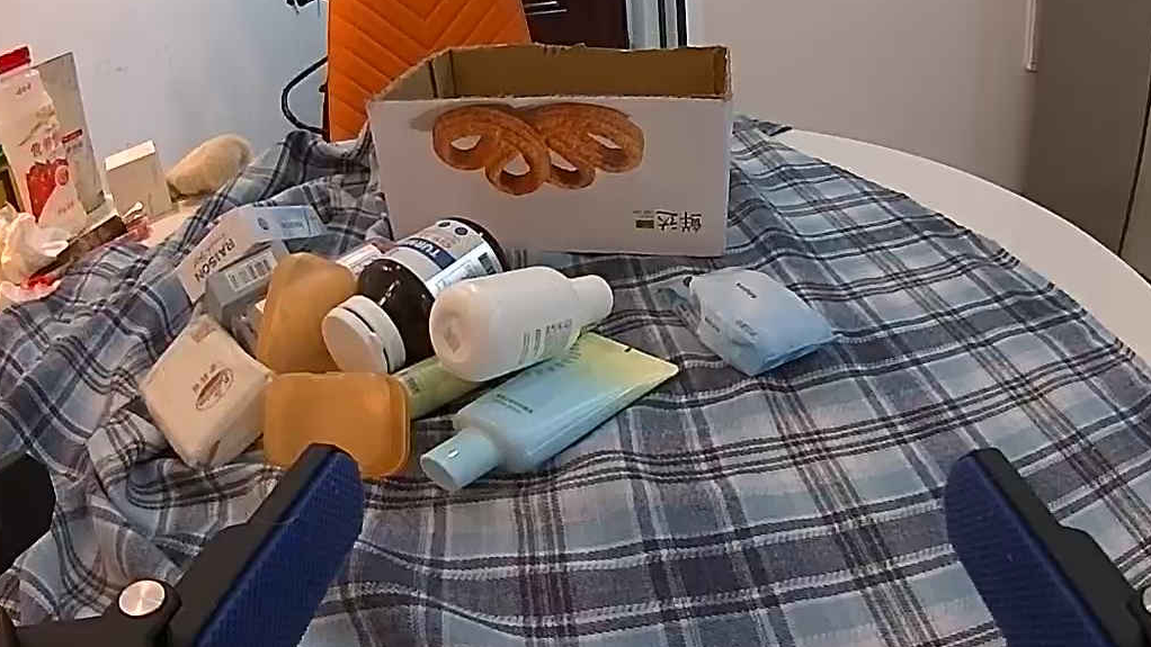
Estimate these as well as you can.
(1) Which is the closer of the two, the amber soap bar or the plaid cloth?
Solution: the plaid cloth
(2) Which of these two is further from the camera: the pale blue tube, the blue wipes pack seen at x=757, y=322?
Solution: the blue wipes pack
(3) I'm curious how wide the white bottle is.
Solution: 4 cm
(4) I need to know which is nearer the camera, the white bottle or the open cardboard box.
Solution: the white bottle
(5) Measure the straight-line distance from the white soap pack seen at x=201, y=388 to the pale blue tube seen at x=541, y=411.
Solution: 15 cm
